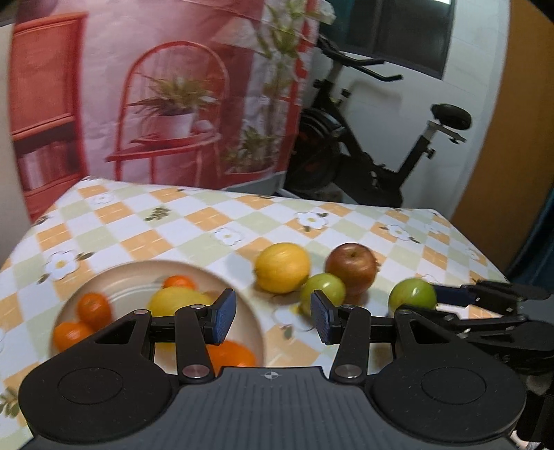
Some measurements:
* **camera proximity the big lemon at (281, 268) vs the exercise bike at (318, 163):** The big lemon
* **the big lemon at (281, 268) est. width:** 5.8 centimeters
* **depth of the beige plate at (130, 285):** 23.4 centimeters
